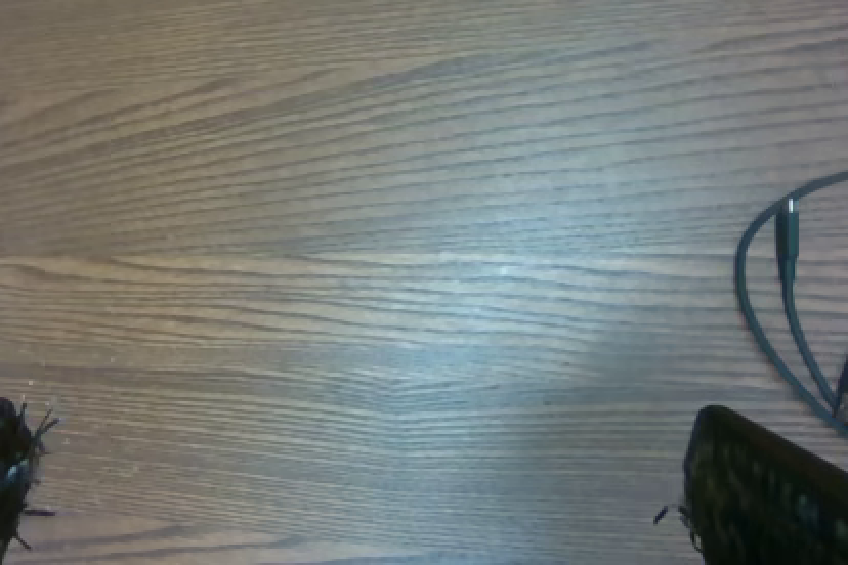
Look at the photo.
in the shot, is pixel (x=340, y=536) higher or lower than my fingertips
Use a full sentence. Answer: Pixel (x=340, y=536) is lower in the shot.
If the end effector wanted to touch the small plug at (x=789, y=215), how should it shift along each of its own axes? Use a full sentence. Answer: The fingertips will meet the small plug at (x=789, y=215) after a gripper-frame move of 22 cm right, 8 cm down and 23 cm forward.
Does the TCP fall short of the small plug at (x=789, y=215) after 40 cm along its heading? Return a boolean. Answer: false
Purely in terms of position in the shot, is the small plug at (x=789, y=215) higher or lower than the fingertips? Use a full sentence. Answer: In the shot, the small plug at (x=789, y=215) appears higher than the fingertips.
